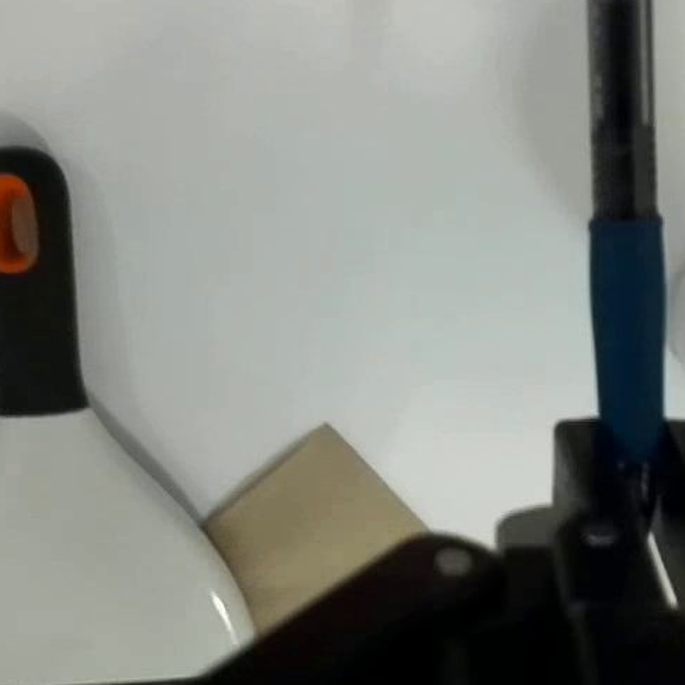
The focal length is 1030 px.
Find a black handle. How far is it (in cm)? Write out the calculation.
Location: (17, 196)
Edges: (12, 149), (38, 413)
Size in the image = sqrt((38 - 12)**2 + (413 - 149)**2) = 265 px
Physical size ~ 9.9 cm
Depth = focal length * physical size / size in the image = 1030 * 9.9 / 265 = 38.5 cm
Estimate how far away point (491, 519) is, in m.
0.45
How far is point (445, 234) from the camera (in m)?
0.41
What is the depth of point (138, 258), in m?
0.41
